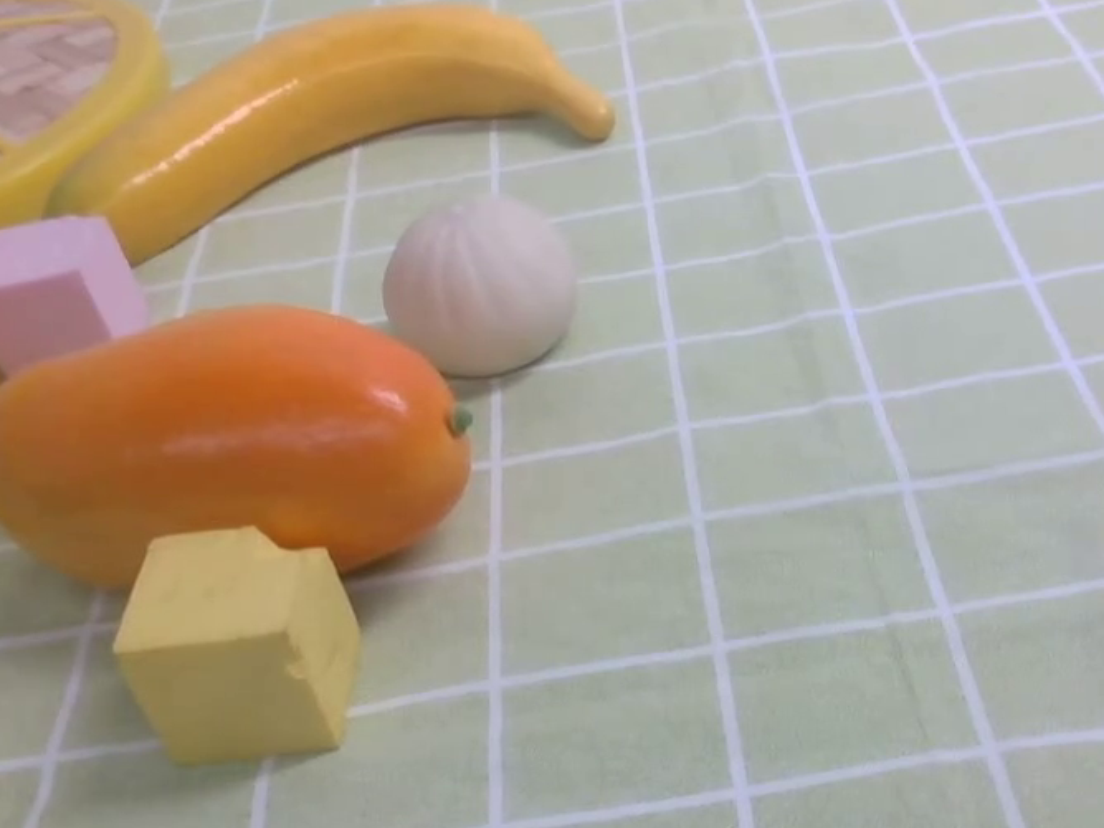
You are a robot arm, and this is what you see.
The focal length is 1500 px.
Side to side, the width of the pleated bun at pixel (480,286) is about 53 mm.
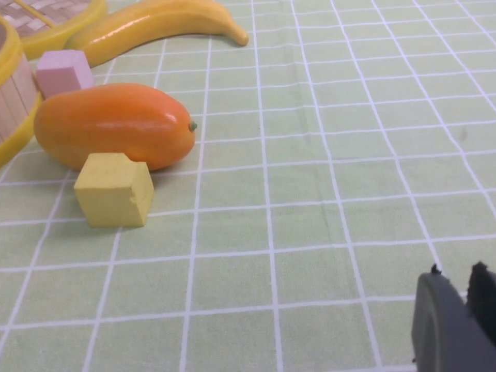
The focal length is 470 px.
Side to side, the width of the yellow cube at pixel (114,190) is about 53 mm.
